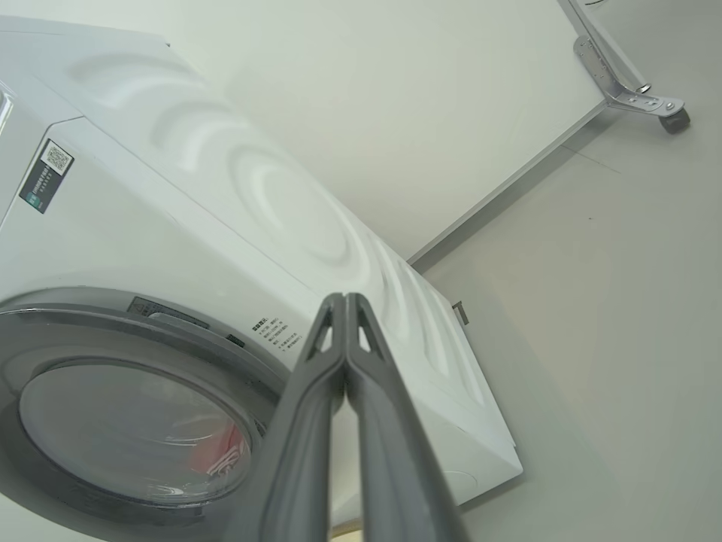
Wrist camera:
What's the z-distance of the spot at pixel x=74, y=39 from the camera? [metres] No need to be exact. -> 0.38
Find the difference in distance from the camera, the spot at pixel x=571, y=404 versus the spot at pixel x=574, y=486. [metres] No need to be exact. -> 0.08
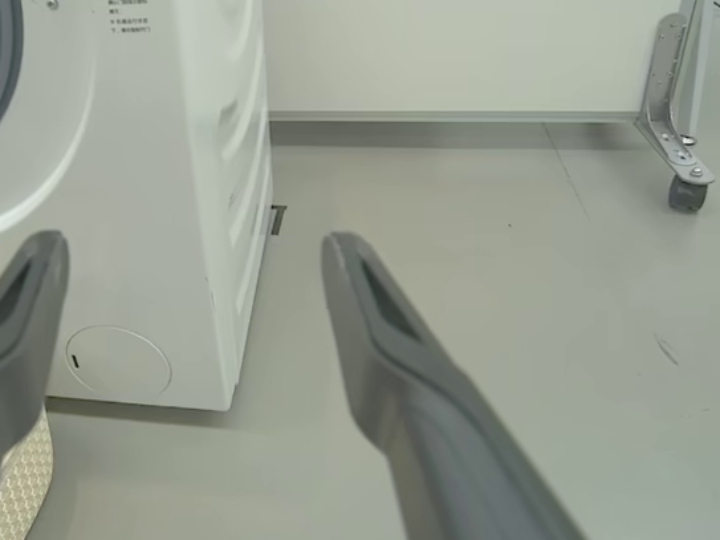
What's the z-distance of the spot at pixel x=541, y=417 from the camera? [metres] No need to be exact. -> 0.76
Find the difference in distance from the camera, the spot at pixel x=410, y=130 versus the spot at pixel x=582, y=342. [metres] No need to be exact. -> 0.45
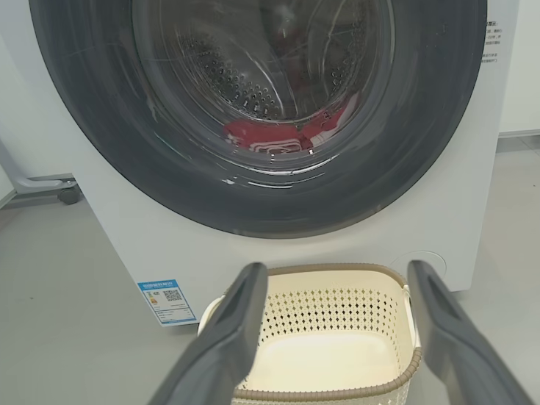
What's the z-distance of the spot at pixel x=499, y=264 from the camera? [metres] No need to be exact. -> 0.69
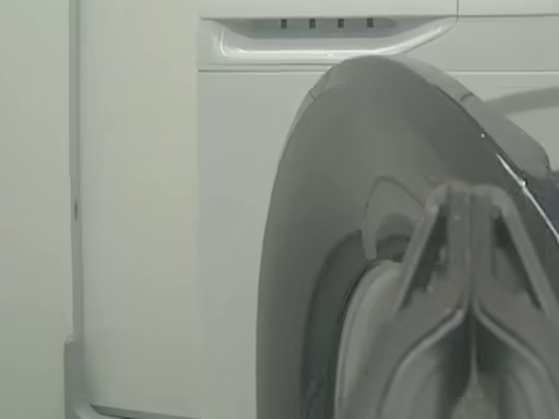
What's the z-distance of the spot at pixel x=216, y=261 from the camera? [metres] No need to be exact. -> 0.54
